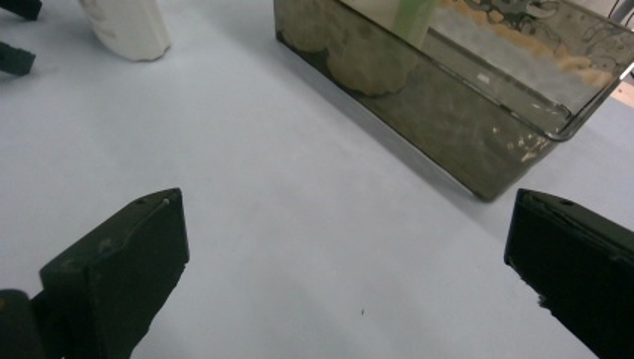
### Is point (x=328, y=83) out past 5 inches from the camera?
yes

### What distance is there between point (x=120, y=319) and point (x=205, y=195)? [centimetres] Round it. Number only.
18

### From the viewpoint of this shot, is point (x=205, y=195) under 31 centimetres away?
yes

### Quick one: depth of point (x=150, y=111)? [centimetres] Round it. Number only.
27

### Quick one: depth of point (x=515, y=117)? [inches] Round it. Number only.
7

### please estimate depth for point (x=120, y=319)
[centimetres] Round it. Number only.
6

